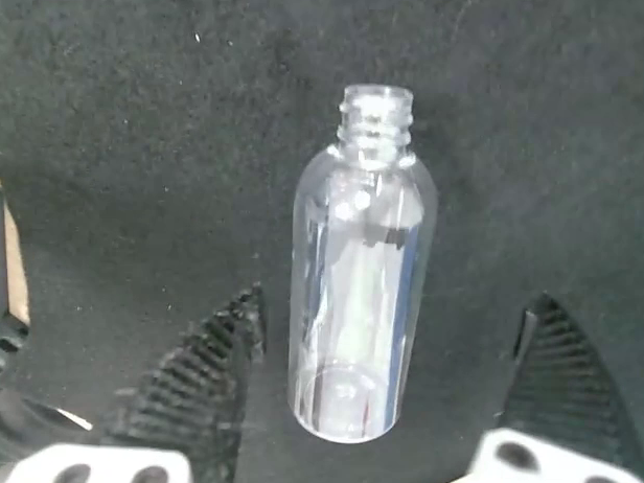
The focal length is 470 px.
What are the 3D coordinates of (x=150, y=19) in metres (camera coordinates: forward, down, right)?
(0.138, -0.065, -0.050)

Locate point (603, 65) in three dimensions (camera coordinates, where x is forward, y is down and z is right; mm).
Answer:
(135, -49, 79)

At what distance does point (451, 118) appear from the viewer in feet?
0.47

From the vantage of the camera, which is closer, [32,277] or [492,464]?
[492,464]

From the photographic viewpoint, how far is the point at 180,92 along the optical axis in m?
0.15

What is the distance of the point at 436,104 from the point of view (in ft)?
0.47

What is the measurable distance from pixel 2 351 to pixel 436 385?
0.18 metres

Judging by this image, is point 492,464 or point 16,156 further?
point 16,156

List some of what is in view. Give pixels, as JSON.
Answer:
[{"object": "uncapped clear bottle", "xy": [361, 291]}]

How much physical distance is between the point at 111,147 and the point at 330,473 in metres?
0.17

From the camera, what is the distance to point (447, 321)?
0.18 metres

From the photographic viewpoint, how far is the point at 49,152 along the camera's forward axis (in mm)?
159

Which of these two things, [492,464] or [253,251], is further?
[253,251]

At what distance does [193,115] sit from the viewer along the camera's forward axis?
150mm

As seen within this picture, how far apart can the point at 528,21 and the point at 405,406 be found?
0.14 metres

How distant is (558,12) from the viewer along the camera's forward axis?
13.0cm

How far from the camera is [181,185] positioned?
0.527 ft

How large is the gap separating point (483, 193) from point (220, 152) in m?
0.09
